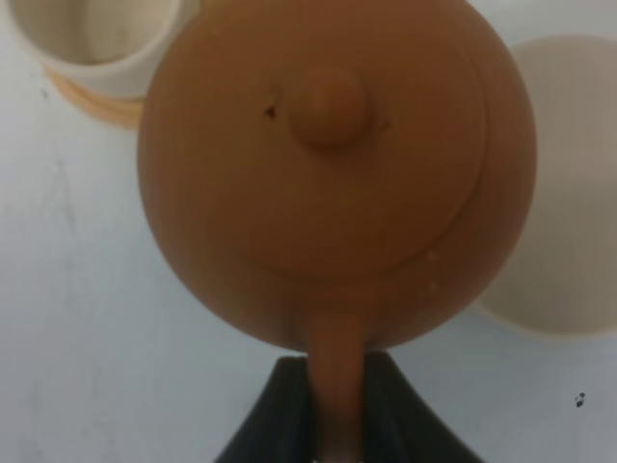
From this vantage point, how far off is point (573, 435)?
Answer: 232 millimeters.
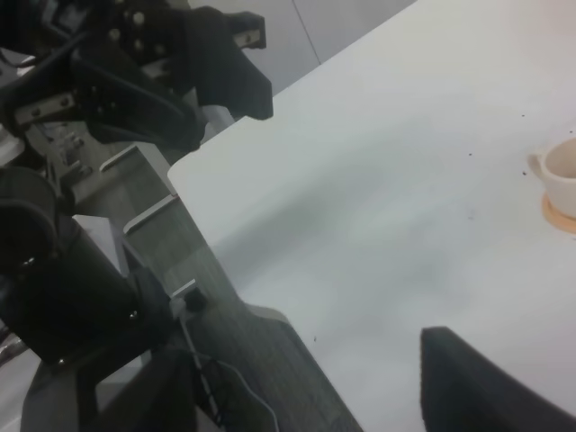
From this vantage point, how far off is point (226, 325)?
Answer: 1525 millimeters.
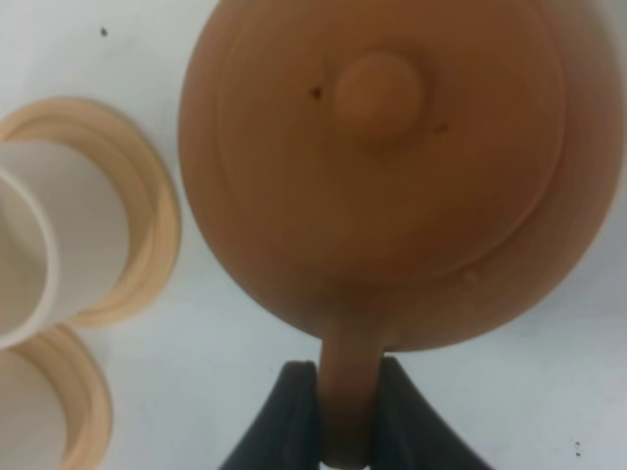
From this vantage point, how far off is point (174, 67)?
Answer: 169 millimeters.
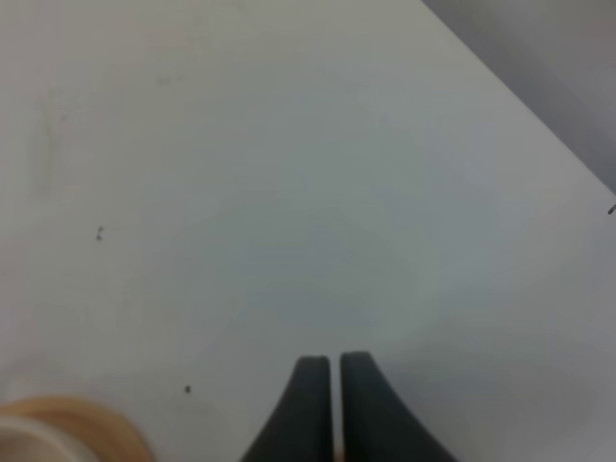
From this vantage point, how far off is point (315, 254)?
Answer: 229 millimeters.
